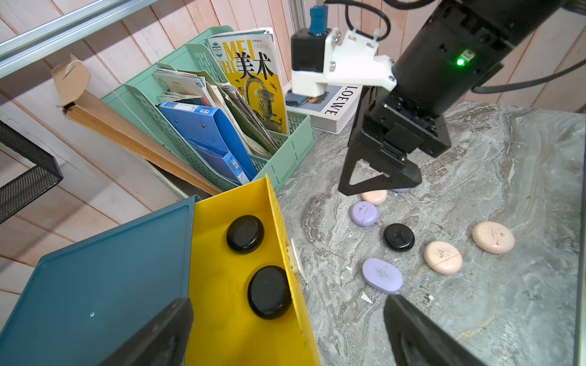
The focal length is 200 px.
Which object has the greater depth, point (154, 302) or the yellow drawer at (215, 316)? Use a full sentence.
In terms of distance to the camera, between point (154, 302) and the yellow drawer at (215, 316) the larger belongs to the yellow drawer at (215, 316).
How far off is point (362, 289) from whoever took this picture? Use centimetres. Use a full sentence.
Point (362, 289) appears at a camera distance of 34.1 cm.
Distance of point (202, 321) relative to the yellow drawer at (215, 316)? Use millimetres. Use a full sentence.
Measured in 3D, the distance from the yellow drawer at (215, 316) to point (202, 321) is 14 mm.
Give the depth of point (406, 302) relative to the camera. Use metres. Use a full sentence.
The distance from the camera to point (406, 302) is 0.088 m.
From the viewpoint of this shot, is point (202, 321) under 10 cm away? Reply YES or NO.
NO.
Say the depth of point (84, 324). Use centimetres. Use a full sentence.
Point (84, 324) has a depth from the camera of 18.4 cm.
